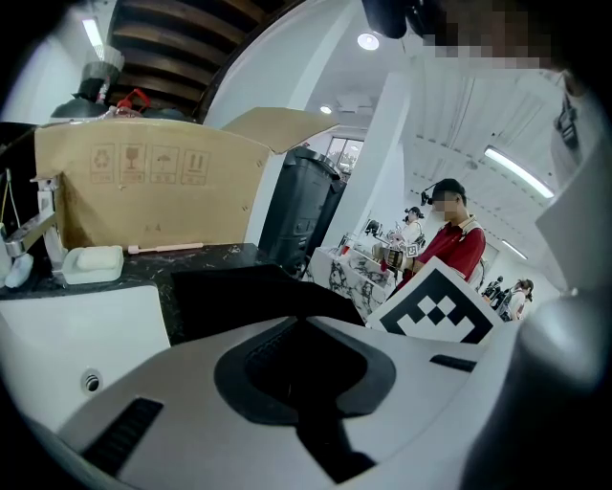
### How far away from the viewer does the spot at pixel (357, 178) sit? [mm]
1153

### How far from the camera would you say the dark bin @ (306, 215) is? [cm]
103.2

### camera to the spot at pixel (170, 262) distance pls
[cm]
24.0

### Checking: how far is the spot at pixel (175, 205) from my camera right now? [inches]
9.3

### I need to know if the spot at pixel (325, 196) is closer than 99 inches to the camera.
yes

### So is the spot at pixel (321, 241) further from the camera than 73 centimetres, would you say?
yes

